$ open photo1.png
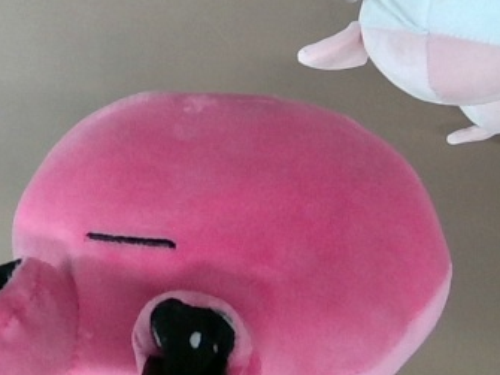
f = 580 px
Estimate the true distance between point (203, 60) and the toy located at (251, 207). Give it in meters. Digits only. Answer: 0.447
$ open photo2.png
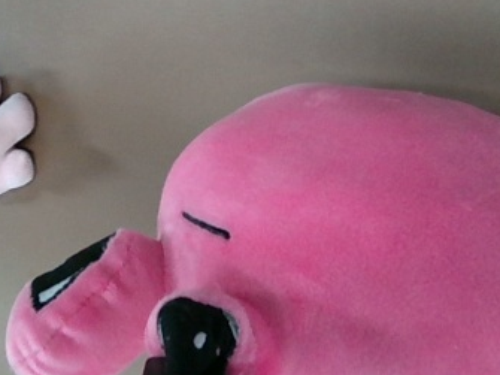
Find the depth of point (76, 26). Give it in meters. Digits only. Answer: 0.494
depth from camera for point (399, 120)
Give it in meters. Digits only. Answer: 0.215
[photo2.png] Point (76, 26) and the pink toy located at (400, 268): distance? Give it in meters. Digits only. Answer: 0.405
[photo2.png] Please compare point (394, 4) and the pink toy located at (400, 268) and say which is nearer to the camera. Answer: pink toy located at (400, 268)
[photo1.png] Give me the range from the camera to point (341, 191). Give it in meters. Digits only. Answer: 0.191
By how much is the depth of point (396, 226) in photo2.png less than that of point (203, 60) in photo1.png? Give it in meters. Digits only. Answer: 0.419
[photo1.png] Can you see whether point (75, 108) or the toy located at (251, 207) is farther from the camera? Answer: point (75, 108)
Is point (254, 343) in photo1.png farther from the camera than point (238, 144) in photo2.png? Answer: no
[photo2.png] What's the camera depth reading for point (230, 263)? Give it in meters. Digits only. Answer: 0.186
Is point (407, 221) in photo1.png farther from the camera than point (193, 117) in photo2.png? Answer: no
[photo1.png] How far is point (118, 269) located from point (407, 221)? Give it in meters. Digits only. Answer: 0.095
